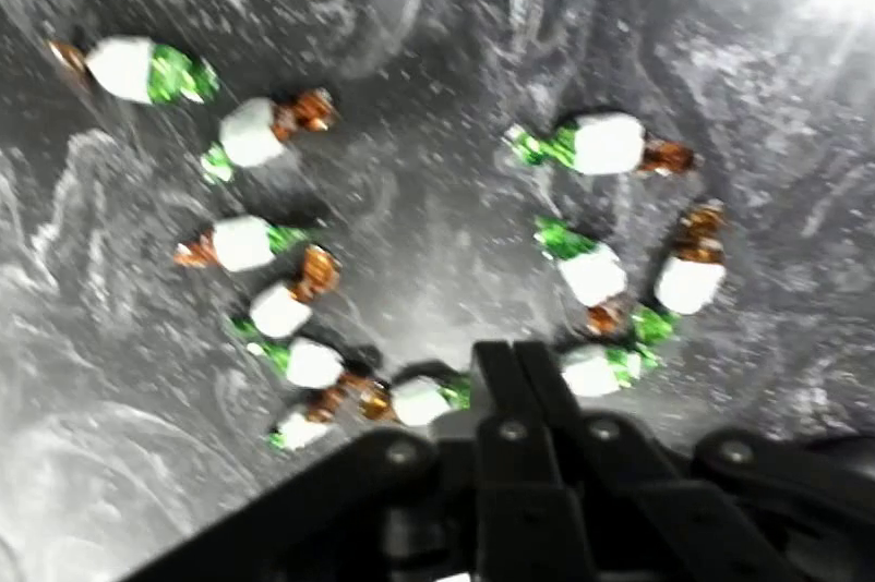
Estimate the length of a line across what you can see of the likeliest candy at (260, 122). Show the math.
True span ≈ 2.3 cm
Opposite edges: (249, 99), (278, 155)
Span in the image = √((278 - 249)² + (155 - 99)²) = 63 px
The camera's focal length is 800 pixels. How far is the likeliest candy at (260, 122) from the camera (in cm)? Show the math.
Distance = focal length · true span / span in the image = 800 · 2.3 / 63 = 29.2 cm
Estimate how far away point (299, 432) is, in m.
0.382
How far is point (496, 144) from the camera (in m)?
0.295
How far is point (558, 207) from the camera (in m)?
0.305
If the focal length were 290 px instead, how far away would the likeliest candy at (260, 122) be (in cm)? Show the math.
Distance = focal length · true span / span in the image = 290 · 2.3 / 63 = 10.6 cm
